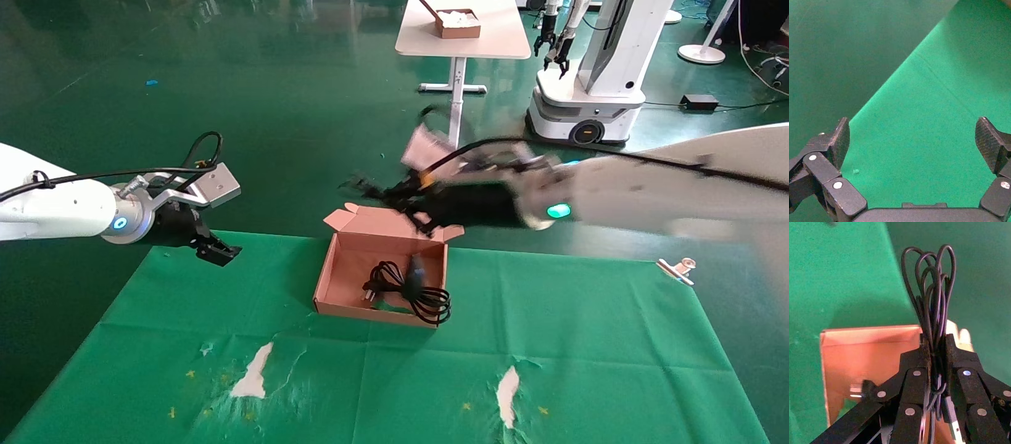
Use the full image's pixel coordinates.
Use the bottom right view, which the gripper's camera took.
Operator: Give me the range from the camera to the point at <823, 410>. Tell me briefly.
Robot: I'd estimate 38.7 cm.
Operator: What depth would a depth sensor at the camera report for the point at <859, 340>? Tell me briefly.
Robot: 45.0 cm from the camera.
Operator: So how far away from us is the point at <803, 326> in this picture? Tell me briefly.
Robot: It's 44.1 cm away.
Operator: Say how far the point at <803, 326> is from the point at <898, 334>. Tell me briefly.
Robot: That's roughly 16.8 cm.
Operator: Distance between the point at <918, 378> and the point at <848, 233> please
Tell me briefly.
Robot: Around 55.3 cm.
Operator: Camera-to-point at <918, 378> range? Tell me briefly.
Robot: 10.9 cm from the camera.
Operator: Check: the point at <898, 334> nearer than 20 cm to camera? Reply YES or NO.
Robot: NO
